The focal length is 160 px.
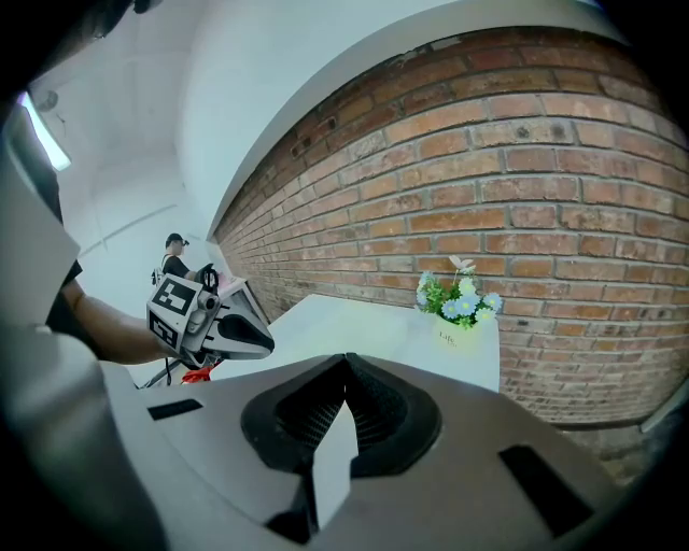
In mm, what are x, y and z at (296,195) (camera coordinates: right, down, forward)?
(-201, -336, 619)

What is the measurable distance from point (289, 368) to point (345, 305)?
0.61 m

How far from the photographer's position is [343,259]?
0.63 m

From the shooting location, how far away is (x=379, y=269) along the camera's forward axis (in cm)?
54.9

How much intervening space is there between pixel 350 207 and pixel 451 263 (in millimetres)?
346

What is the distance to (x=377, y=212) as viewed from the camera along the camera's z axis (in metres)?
0.45

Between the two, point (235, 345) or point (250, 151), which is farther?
point (250, 151)

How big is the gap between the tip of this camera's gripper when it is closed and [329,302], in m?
0.64

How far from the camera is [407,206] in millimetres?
393

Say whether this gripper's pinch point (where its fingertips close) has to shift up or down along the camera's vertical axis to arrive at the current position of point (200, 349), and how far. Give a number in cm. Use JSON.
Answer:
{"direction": "down", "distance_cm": 5.1}

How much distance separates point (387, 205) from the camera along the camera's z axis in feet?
1.39

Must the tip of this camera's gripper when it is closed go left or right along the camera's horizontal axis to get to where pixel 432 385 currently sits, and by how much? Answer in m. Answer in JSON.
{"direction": "right", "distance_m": 0.043}

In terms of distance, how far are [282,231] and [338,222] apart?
0.40 metres

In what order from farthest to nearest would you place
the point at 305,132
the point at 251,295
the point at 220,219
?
the point at 251,295
the point at 220,219
the point at 305,132

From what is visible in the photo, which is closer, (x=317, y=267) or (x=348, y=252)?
(x=348, y=252)

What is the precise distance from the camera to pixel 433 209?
1.174ft

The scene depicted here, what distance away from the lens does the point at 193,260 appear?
1865mm

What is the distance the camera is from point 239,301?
2.07 metres

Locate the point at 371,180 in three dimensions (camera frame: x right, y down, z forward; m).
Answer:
(0.074, -0.269, 0.415)

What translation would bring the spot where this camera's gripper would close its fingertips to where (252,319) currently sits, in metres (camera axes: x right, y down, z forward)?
(-0.153, 0.021, 0.148)

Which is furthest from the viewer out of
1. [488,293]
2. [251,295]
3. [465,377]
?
[251,295]

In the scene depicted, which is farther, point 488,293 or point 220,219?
point 220,219

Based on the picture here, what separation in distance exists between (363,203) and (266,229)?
0.69 meters

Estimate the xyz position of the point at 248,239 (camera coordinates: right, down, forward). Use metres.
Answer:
(-0.770, -0.294, 1.166)

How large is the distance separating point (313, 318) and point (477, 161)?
0.72m

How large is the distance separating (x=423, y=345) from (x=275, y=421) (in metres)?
0.43

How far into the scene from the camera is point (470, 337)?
29.6 centimetres
